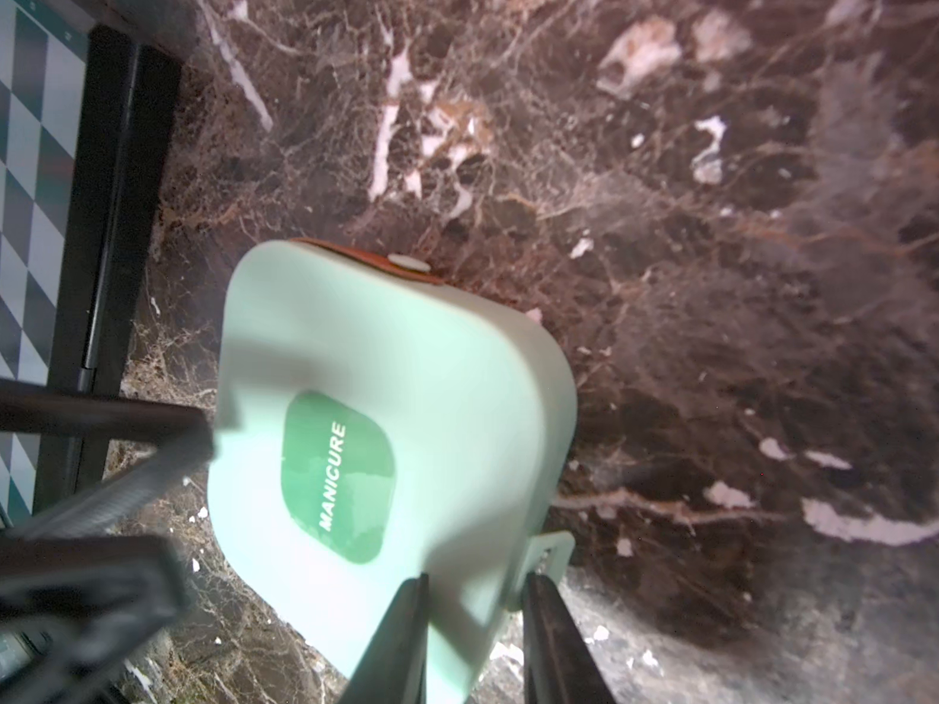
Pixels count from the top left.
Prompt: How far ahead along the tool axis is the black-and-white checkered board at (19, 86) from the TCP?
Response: 13.5 cm more.

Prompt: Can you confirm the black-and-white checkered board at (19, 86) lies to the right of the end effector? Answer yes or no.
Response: no

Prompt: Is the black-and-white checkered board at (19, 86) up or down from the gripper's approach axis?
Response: It's up.

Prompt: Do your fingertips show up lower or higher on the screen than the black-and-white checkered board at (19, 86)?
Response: The fingertips are lower in the image.

